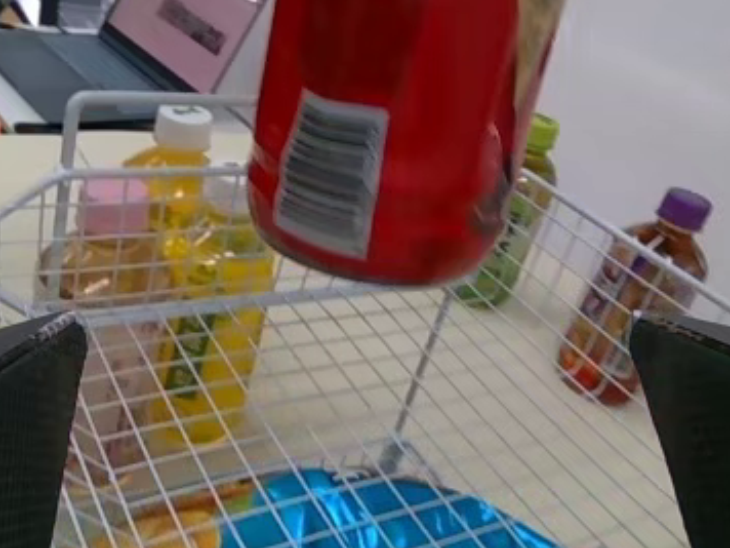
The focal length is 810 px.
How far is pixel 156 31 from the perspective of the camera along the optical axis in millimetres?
1190

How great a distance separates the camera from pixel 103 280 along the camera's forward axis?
0.336 meters

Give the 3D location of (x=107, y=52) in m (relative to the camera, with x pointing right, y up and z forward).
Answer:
(-0.409, 0.352, 1.239)

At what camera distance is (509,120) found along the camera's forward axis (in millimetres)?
158

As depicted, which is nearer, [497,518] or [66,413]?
[66,413]

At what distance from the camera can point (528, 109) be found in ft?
0.535

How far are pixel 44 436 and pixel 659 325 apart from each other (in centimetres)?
7.3

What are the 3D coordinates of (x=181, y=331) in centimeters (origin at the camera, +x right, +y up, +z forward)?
(-8.4, -2.6, 36.3)

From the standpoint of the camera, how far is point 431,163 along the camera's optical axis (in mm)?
155

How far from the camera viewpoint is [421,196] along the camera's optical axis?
0.158 meters

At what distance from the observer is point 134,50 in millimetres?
1214

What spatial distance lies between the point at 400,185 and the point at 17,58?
3.756ft

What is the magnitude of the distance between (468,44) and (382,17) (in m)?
0.016

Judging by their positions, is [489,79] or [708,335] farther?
[489,79]

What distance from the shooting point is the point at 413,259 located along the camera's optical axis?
165 mm

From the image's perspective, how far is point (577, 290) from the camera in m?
0.699

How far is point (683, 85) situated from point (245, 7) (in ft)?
1.923

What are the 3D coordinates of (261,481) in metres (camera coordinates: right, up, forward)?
(-0.037, -0.074, 0.287)

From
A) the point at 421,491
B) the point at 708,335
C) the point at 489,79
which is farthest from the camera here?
the point at 421,491

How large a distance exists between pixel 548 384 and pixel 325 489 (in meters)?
0.334

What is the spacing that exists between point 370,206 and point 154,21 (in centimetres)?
114.9

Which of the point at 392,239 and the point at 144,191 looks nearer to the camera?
the point at 392,239

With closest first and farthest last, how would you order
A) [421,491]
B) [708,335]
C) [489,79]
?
[708,335], [489,79], [421,491]
